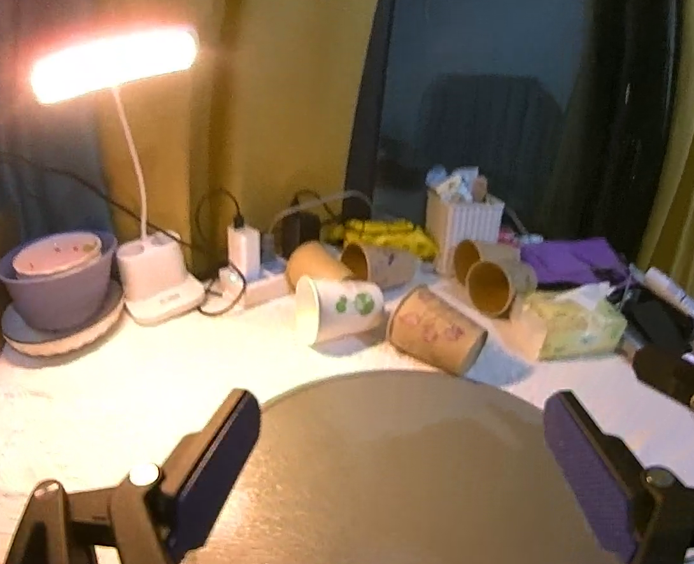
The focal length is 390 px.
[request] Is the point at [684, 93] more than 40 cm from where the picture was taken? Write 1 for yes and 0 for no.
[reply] 1
